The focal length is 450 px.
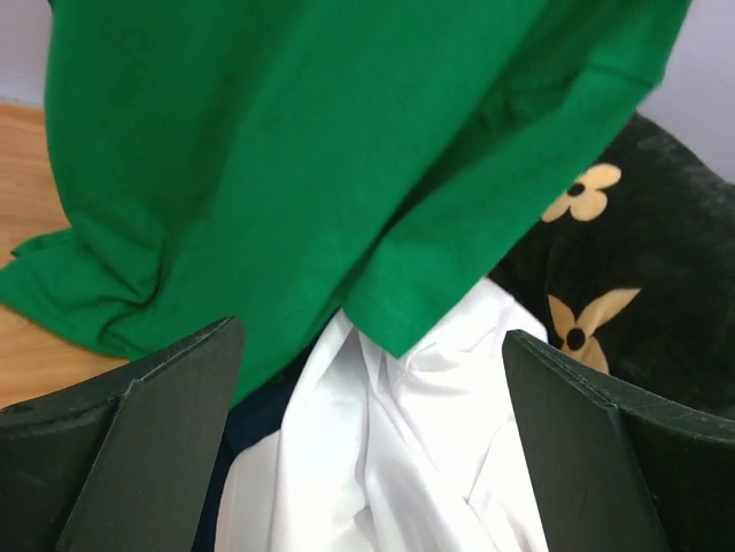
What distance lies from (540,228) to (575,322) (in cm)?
14.9

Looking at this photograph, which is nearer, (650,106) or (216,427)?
(216,427)

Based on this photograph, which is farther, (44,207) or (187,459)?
(44,207)

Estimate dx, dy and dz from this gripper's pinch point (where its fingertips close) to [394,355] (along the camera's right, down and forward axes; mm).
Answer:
(11, 22, 89)

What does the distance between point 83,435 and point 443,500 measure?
0.186 m

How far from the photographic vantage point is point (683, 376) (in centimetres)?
51.4

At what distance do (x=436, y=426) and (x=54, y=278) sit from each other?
1.142 feet

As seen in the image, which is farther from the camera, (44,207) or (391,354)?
(44,207)

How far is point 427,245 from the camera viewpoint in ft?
0.779

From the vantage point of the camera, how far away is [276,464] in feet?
0.705

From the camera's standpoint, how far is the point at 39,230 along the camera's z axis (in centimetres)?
43.5

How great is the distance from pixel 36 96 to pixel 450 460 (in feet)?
2.166

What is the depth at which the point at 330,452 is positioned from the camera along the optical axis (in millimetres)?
225

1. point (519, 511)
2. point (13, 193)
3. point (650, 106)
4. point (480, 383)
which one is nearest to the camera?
point (519, 511)

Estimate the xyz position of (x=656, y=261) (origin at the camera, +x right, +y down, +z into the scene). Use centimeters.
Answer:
(34.8, -2.3, 54.9)

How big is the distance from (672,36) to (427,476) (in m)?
0.226

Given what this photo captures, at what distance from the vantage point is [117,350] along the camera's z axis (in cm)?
38.4

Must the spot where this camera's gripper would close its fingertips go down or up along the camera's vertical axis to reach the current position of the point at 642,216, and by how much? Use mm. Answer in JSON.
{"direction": "up", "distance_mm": 101}

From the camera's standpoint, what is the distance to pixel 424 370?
0.779 feet

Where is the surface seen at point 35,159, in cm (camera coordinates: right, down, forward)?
(-37.6, -13.4, 49.1)

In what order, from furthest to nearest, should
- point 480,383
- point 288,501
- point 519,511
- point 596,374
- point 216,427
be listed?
point 480,383, point 519,511, point 288,501, point 216,427, point 596,374

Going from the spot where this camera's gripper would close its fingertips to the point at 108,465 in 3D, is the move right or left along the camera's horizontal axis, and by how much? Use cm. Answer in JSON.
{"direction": "left", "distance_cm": 4.5}

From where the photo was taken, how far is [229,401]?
0.454 feet

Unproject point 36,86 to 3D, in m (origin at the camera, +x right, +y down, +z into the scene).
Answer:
(-0.427, -0.244, 0.559)

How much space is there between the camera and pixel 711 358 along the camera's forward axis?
500 mm

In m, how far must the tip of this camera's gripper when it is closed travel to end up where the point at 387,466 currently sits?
0.107

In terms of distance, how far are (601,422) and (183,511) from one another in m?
0.096
